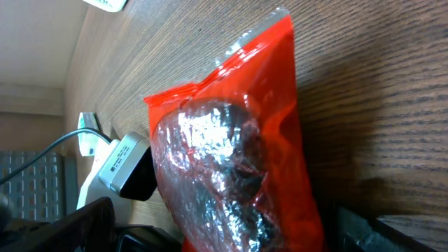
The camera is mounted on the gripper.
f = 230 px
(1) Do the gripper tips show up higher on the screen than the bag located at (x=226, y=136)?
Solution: no
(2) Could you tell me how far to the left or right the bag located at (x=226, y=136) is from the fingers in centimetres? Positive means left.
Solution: -0.2
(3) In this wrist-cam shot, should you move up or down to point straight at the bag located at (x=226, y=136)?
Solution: up
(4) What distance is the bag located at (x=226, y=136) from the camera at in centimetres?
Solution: 8.3
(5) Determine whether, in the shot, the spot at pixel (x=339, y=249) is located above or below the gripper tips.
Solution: below
